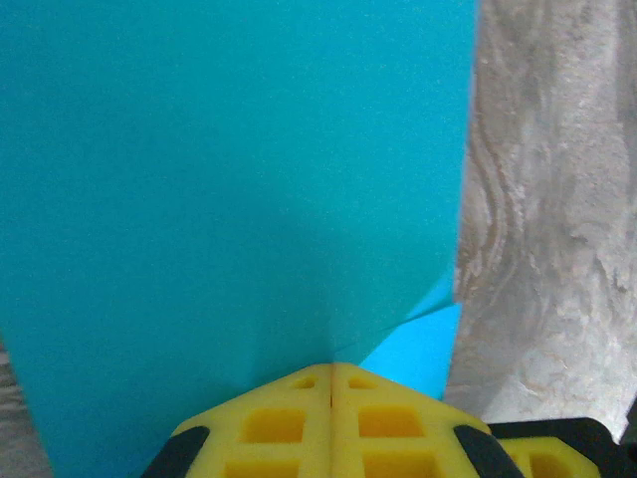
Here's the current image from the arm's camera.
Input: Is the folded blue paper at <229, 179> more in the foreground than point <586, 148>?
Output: Yes
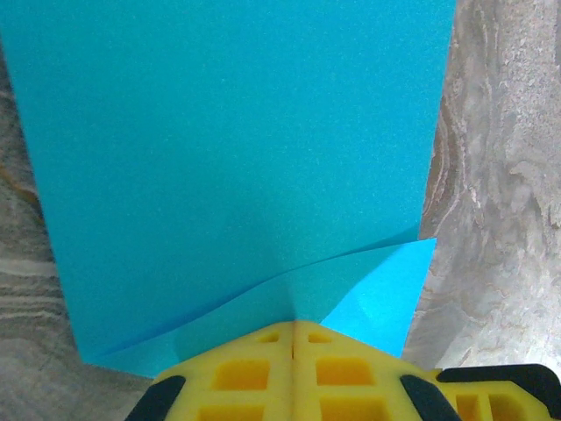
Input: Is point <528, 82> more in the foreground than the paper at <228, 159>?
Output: No
